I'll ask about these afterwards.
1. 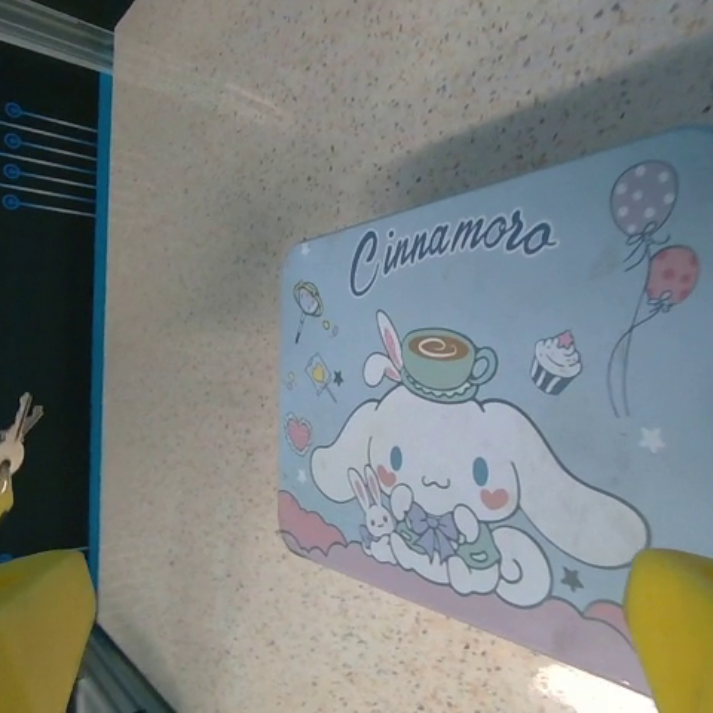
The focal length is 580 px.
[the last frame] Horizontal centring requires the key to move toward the right.
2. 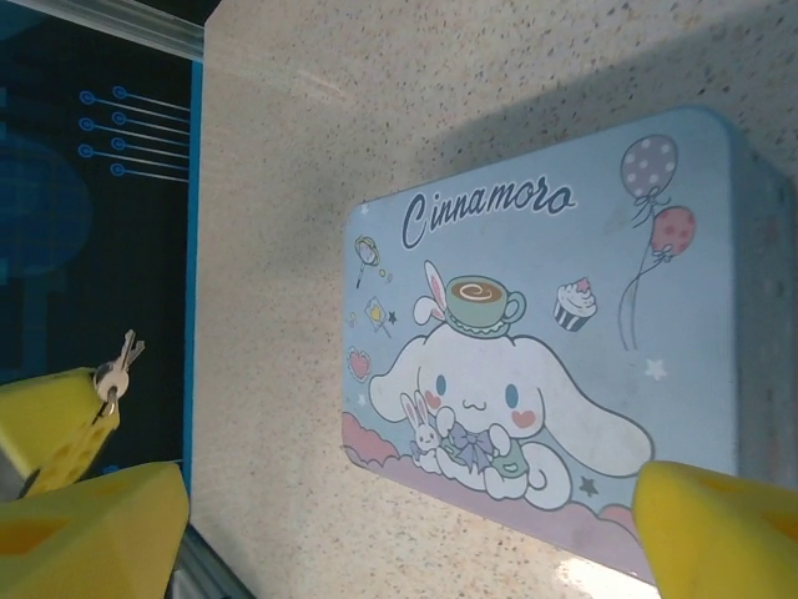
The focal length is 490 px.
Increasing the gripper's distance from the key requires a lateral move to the right.
